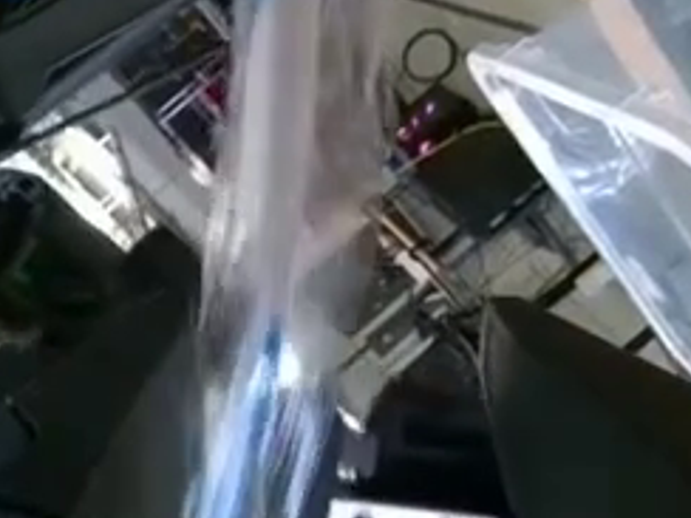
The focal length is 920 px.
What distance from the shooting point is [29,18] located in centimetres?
48.0

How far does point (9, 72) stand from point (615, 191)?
1.098 feet

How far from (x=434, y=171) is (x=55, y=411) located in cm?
451.7

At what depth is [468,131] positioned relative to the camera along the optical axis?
4572 mm

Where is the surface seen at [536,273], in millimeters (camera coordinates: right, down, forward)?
(922, 58, 4636)

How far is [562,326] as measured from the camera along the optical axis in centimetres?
9.9

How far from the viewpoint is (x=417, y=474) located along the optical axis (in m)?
0.22

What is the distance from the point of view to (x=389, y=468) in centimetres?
21.7

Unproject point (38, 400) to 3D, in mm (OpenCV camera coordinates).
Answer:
(-26, 12, 76)

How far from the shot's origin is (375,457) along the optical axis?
216 mm

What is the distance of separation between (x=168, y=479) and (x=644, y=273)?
0.47 m

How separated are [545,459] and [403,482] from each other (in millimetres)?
127

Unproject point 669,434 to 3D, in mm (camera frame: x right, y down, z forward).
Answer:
(25, 13, 75)

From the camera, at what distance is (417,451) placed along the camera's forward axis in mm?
221

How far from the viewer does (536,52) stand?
1.273ft

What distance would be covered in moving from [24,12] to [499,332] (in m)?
0.45

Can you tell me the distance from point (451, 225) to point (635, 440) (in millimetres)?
4470

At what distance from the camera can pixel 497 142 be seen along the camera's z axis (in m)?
4.50
